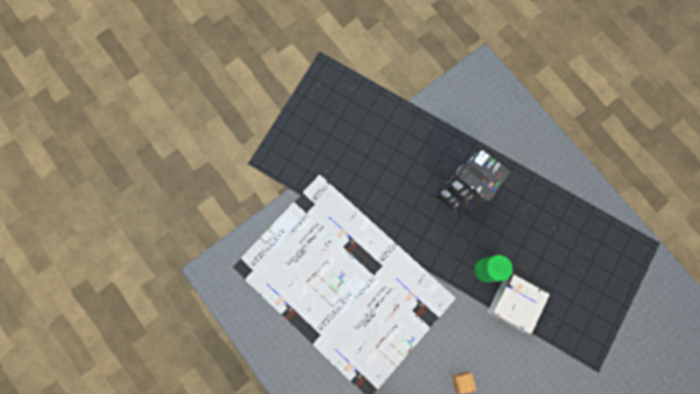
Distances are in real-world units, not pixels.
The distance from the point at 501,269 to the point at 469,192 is 136 millimetres.
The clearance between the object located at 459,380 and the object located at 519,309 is 97 millimetres.
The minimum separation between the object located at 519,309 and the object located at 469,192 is 117 millimetres.
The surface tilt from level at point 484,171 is 0 degrees.
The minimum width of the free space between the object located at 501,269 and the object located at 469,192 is 76 millimetres.
